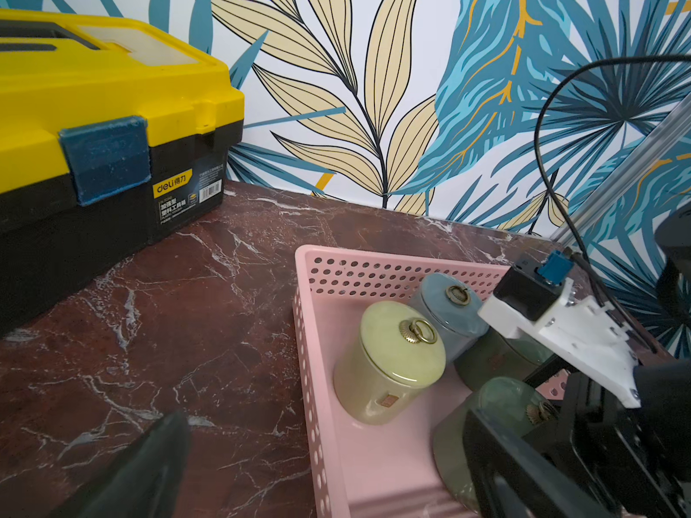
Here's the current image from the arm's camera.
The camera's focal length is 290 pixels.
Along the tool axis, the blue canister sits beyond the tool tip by 7.1 inches.
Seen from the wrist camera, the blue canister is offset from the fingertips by 5.0 inches right.
